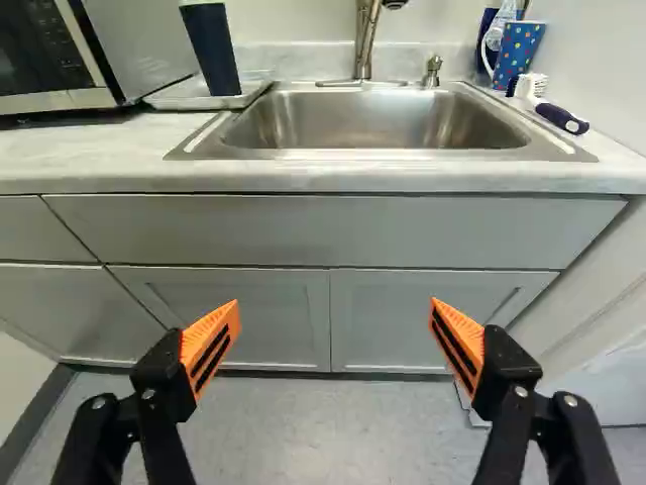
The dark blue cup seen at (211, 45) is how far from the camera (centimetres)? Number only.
47.1
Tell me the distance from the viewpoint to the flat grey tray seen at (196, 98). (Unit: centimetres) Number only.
49.2
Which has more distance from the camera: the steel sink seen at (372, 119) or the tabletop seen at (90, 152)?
steel sink
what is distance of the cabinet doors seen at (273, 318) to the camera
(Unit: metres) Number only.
0.624
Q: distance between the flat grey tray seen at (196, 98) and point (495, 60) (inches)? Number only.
29.8
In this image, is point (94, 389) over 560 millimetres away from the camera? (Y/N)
Y.
